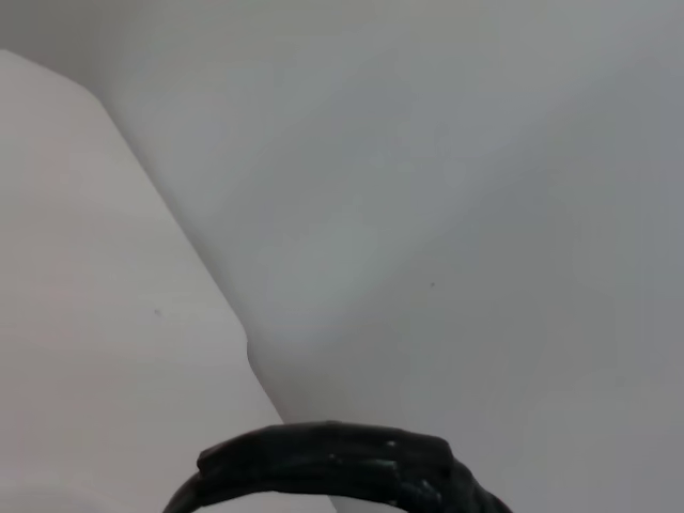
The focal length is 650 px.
farther from camera (the spot at [588, 300] vs the spot at [205, 154]) = the spot at [205, 154]
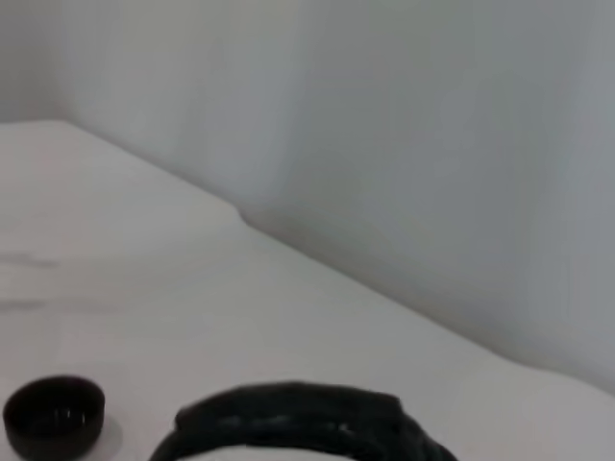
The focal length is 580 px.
farther from camera (the spot at [37, 53] vs the teacup at [53, 415]) = the spot at [37, 53]
